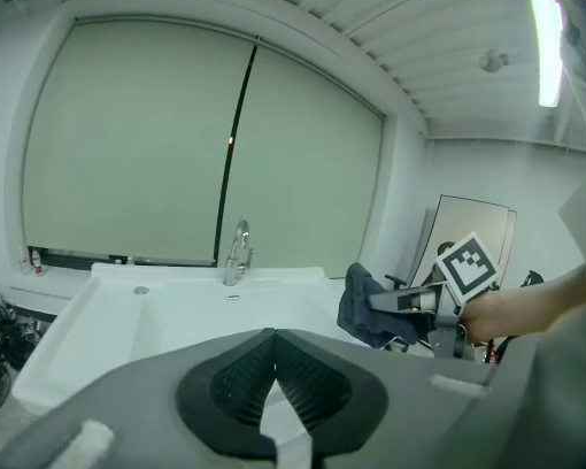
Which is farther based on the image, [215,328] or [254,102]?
[254,102]

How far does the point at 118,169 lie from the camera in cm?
76.8

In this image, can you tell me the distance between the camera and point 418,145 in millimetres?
2175

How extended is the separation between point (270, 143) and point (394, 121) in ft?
5.52

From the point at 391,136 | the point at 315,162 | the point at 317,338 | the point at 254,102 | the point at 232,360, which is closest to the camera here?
the point at 232,360

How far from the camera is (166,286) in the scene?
1.487 feet

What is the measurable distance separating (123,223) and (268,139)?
1.23 metres

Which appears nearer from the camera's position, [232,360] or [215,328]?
[232,360]

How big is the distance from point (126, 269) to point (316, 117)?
1749mm

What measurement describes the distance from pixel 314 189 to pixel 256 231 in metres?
0.66

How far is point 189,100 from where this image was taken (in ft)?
2.98

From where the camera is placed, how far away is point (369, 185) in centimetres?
196.5

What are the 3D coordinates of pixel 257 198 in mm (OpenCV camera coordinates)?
(-269, -286, 1322)

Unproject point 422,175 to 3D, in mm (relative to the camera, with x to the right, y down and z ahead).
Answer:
(1995, -915, 2342)

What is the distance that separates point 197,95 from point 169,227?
95.9cm

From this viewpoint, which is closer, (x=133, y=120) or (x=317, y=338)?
(x=317, y=338)

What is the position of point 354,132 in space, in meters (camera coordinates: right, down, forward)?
(0.677, -1.091, 1.714)

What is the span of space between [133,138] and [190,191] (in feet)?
1.77

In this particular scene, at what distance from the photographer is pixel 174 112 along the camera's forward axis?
878mm

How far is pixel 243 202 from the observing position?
1.27m

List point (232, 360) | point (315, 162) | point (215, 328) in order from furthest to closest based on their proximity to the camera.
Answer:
point (315, 162)
point (215, 328)
point (232, 360)

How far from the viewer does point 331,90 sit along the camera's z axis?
4.841 ft

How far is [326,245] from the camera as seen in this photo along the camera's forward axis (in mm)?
1791
